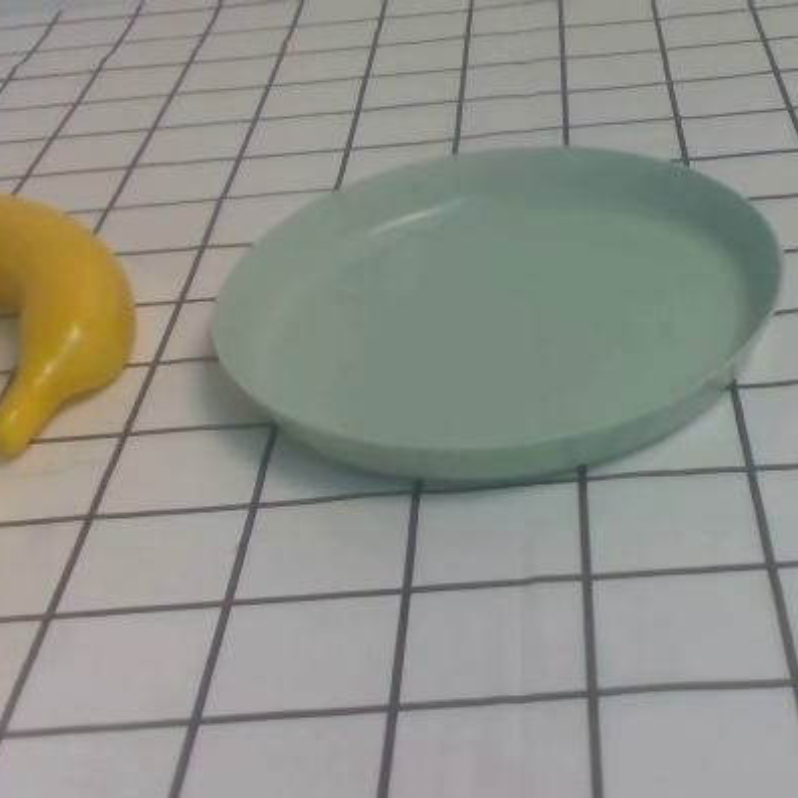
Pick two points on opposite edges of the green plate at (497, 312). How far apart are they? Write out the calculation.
Actual size ≈ 18.0 cm
Edges: (216, 314), (768, 314)
Apparent size = 768 - 216 = 552 px
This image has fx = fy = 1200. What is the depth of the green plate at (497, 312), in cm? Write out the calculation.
Distance = focal length * actual size / apparent size = 1200 * 18.0 / 552 = 39.1 cm
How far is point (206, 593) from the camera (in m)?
0.32
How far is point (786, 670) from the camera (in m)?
0.29
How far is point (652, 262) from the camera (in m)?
0.43
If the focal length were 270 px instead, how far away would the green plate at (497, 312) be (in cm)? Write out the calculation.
Distance = focal length * actual size / apparent size = 270 * 18.0 / 552 = 8.8 cm
